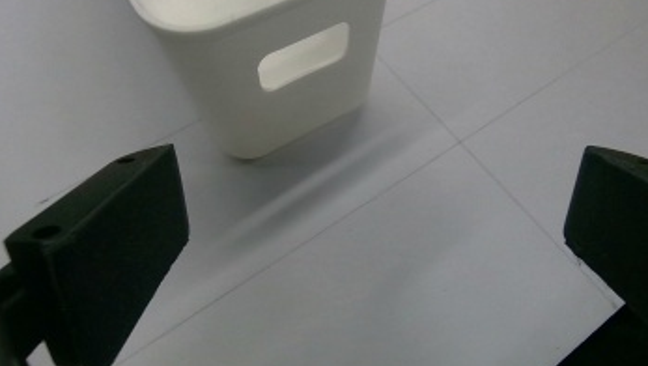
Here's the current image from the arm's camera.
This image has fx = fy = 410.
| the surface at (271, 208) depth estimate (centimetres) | 20 |
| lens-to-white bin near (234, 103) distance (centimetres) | 17 |
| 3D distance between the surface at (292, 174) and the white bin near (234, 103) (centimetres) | 6 |
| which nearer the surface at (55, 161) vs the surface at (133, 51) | surface at (55, 161) |
